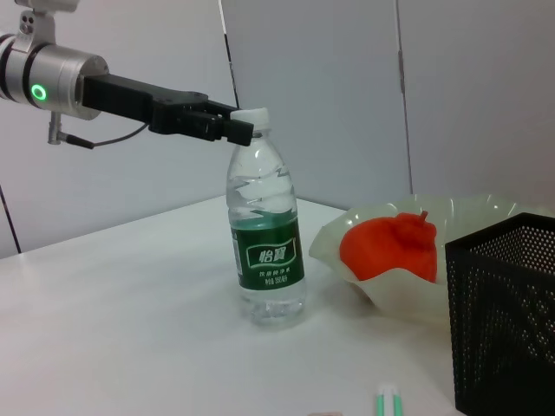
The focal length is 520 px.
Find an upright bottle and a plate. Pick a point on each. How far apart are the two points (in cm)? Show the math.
Upright bottle: pixel (267, 235), depth: about 43.3 cm
Plate: pixel (390, 281), depth: about 40.2 cm
Offset in the image plane: about 10.1 cm
Depth offset = 43.3 - 40.2 = 3.1 cm
Total distance = sqrt(offset in the image plane^2 + depth offset^2) = sqrt(10.1^2 + 3.1^2) = 10.6 cm
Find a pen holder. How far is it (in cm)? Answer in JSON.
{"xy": [507, 313], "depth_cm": 27.3}
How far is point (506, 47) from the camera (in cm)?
48.9
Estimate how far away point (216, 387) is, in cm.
38.5
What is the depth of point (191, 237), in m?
0.744
